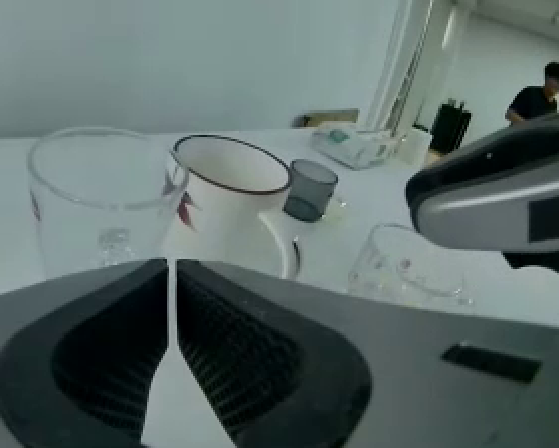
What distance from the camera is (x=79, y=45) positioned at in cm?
32.6

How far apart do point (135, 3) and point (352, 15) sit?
895 mm

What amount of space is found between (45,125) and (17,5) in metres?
0.198

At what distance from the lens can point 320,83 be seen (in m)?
1.013

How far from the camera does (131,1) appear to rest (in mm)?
347

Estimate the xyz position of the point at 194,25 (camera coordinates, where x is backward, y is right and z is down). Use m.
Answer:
(-0.473, -0.141, -0.371)

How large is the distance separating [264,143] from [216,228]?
36.2cm

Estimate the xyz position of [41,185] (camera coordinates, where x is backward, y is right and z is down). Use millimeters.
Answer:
(-100, -96, -10)

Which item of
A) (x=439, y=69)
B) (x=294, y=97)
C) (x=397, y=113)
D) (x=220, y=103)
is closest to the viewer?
(x=220, y=103)

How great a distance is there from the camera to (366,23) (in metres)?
1.112

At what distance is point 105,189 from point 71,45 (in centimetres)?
34.2

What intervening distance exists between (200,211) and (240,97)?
62.0cm

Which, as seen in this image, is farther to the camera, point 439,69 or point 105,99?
point 439,69

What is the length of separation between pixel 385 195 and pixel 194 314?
0.439 metres

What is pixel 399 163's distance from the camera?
65.3cm

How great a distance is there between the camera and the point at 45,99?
0.335 m

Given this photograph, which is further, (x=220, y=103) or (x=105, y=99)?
(x=220, y=103)

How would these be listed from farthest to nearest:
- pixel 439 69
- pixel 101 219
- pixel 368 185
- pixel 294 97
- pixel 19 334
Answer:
pixel 439 69, pixel 294 97, pixel 368 185, pixel 101 219, pixel 19 334

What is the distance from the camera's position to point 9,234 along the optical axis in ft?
0.591

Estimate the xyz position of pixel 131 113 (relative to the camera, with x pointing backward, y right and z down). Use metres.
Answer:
(-0.479, -0.262, -0.193)

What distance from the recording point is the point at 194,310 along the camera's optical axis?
0.103m

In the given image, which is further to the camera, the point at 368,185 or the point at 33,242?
the point at 368,185

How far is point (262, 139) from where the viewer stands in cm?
52.5
